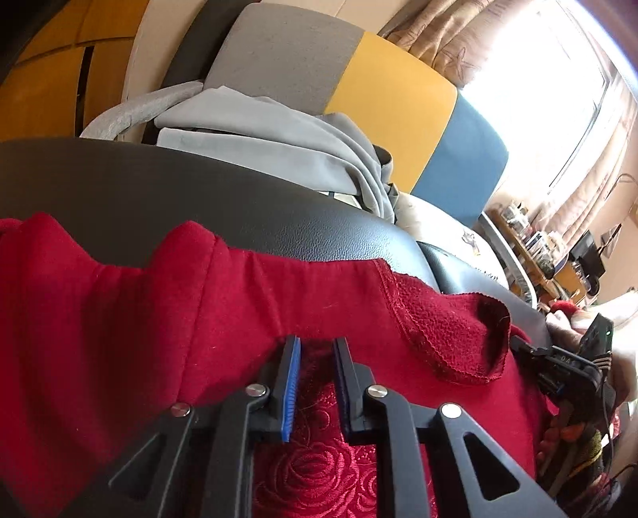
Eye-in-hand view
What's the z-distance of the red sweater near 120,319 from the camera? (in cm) Approx. 9 cm
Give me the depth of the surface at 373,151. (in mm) Approx. 597 mm
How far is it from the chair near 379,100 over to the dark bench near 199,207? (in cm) Approx. 70 cm
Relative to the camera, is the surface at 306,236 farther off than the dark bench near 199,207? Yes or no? Yes
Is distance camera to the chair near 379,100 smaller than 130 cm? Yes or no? Yes
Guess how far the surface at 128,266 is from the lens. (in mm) Approx. 120 mm
